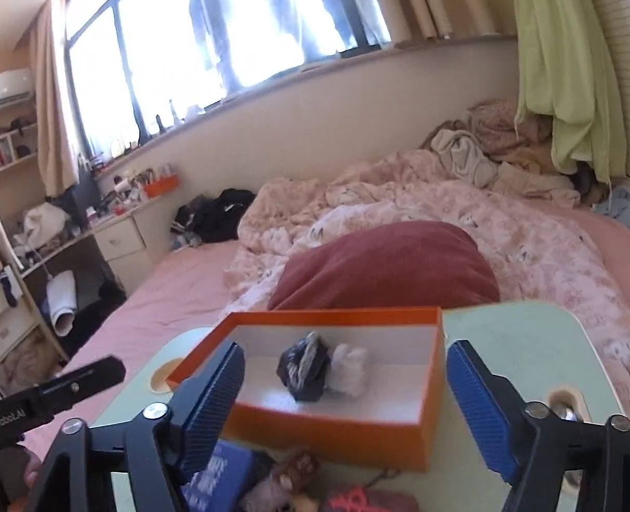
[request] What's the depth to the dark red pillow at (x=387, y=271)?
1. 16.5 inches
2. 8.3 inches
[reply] 1. 16.5 inches
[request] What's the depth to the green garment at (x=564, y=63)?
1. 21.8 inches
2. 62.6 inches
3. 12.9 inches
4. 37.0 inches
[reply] 1. 21.8 inches
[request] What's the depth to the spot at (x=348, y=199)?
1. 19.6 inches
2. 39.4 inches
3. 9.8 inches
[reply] 2. 39.4 inches
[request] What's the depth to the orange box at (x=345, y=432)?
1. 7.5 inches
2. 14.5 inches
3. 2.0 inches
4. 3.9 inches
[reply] 1. 7.5 inches
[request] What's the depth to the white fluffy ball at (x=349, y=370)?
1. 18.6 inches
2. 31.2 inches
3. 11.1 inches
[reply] 3. 11.1 inches
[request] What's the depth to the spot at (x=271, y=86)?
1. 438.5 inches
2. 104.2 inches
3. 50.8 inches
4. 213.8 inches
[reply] 3. 50.8 inches
